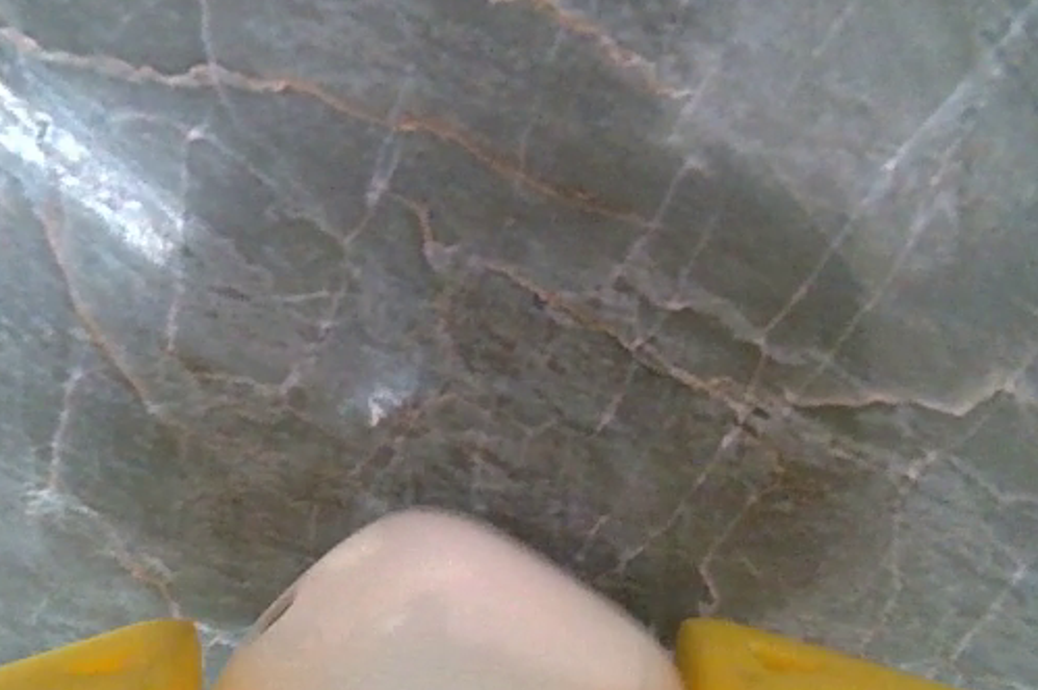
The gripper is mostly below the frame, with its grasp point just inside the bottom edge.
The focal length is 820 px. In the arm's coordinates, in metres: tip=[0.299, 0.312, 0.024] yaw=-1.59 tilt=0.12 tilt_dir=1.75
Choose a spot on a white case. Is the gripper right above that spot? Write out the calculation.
White case: pixel (448, 661)
Where the gripper would land: (438, 658)
Offset right in the image ≈ 0.002 m
Offset up in the image ≈ 0.013 m
Image right, in the arm's axes = (cos(yaw), sin(yaw)) = (cos(-1.59), sin(-1.59)) = (-0.019, -1.000)
Image up, in the arm's axes = (-sin(yaw), cos(yaw)) = (1.000, -0.019)
Move = offset right × image right + offset up × image up = 0.002 × (-0.019, -1.000) + 0.013 × (1.000, -0.019) = (0.013, -0.002) m
Goal = tip + move = (0.299, 0.312) + (0.013, -0.002) = (0.312, 0.310) m
Length of the move = √(0.013² + (-0.002)²) = 0.013 m
Lined up (within 0.02 m)? 0.013 < 0.02, so yes
